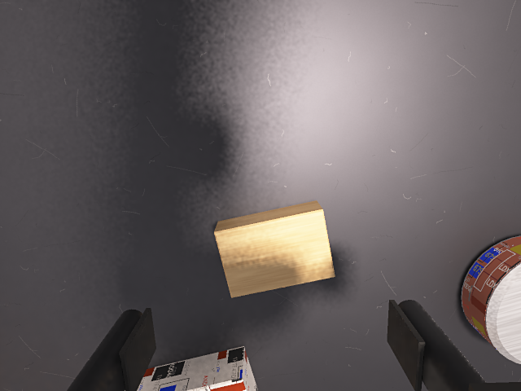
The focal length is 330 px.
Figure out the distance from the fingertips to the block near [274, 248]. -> 7.5 cm
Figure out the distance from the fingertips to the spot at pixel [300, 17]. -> 17.6 cm
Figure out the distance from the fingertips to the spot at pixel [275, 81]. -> 14.6 cm
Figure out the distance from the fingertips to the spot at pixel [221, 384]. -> 11.7 cm
